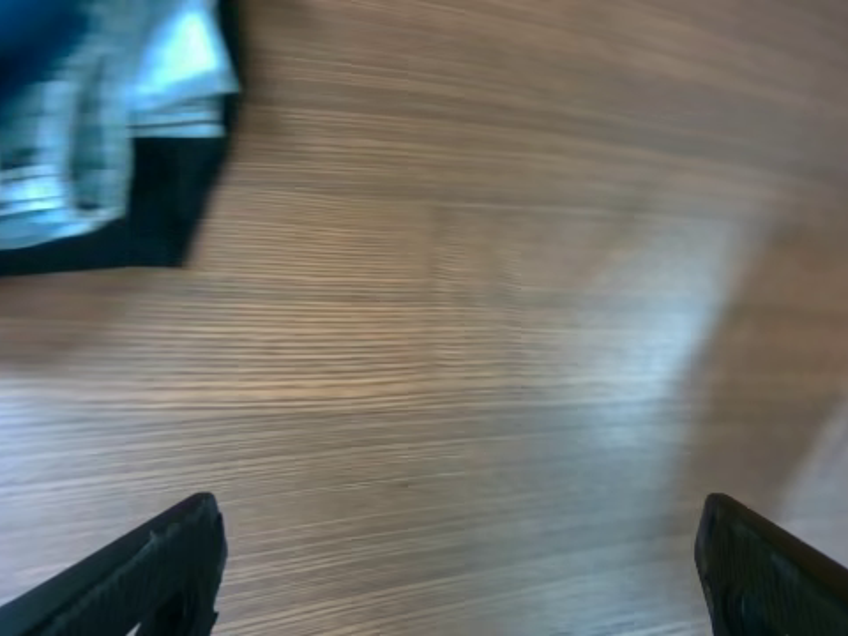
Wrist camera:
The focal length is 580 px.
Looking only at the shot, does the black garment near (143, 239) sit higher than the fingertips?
Yes.
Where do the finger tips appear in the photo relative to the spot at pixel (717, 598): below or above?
The finger tips appear above the spot at pixel (717, 598) in the photo.
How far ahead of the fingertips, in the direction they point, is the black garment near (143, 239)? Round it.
14 cm.
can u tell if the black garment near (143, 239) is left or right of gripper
Left, as far as I can tell.
